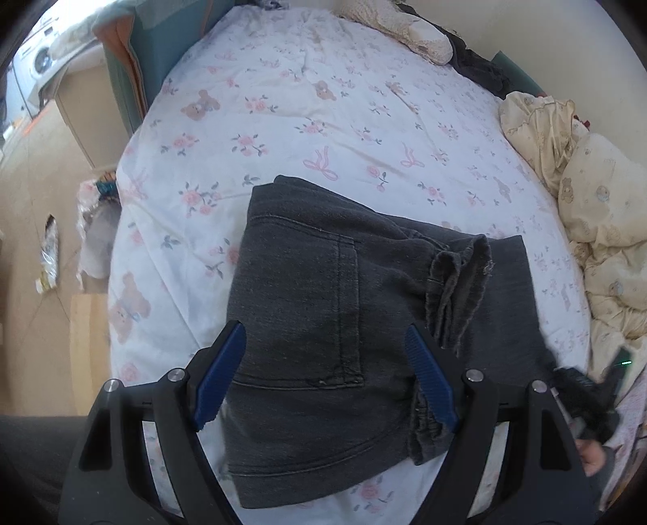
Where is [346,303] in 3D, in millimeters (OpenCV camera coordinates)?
(17, 35, 192)

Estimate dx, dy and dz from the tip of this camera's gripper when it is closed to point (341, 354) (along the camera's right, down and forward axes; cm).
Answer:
(1.3, 3.8, 4.8)

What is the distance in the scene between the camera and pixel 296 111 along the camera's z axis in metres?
0.347

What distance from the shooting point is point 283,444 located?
146 millimetres

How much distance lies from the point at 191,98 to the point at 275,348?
0.383m

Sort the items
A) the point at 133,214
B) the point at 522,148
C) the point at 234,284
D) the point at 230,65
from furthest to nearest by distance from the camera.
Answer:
the point at 522,148
the point at 230,65
the point at 133,214
the point at 234,284

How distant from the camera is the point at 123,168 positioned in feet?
0.754

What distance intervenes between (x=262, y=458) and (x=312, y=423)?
50 mm

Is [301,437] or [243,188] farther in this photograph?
[243,188]

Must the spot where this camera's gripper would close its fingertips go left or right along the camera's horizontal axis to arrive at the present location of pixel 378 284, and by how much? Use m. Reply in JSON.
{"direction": "right", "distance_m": 0.045}

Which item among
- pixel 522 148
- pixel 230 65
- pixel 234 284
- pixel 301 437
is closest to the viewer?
pixel 301 437

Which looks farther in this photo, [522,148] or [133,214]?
[522,148]

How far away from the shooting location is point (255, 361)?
165 millimetres

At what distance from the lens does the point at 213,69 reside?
317 millimetres

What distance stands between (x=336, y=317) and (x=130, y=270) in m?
0.208

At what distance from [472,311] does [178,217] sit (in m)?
0.312

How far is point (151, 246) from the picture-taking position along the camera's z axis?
0.210m

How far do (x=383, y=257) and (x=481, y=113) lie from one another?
764 millimetres

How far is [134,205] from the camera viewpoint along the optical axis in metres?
0.219

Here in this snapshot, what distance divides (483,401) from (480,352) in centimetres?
21.9

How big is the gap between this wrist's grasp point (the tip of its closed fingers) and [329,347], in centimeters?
5.7

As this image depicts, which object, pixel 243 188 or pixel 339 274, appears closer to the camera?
pixel 339 274

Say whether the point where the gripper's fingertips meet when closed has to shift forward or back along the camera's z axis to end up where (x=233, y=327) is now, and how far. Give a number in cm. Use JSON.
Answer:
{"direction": "back", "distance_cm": 2.9}

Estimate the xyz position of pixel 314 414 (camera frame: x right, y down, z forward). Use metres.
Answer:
(-0.008, 0.117, 0.162)

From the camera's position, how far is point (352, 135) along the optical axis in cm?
35.7

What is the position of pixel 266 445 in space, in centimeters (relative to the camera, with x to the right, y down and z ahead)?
(-4.4, 13.9, 14.4)

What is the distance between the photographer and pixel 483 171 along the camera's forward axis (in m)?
0.428
